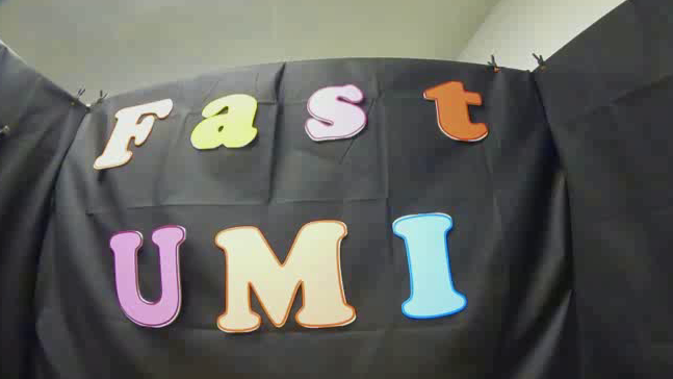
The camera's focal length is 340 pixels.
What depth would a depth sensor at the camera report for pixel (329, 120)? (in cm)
About 106.8 centimeters.
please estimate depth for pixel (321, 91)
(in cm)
About 112.4 centimeters.
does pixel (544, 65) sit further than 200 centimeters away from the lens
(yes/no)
No.
